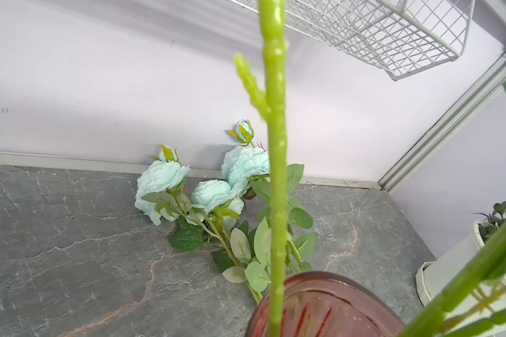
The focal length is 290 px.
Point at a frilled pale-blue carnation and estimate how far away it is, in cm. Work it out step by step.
Position in the image: (211, 193)
Endpoints: (192, 204), (228, 183)
Span in pixels = sqrt((228 - 192)^2 + (204 - 183)^2) = 42 px
Physical span: about 5.0 cm
Depth = focal length * physical span / span in pixels = 290 * 5.0 / 42 = 34.5 cm
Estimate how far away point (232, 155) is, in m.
0.449
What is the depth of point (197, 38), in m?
0.348
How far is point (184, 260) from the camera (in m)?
0.356
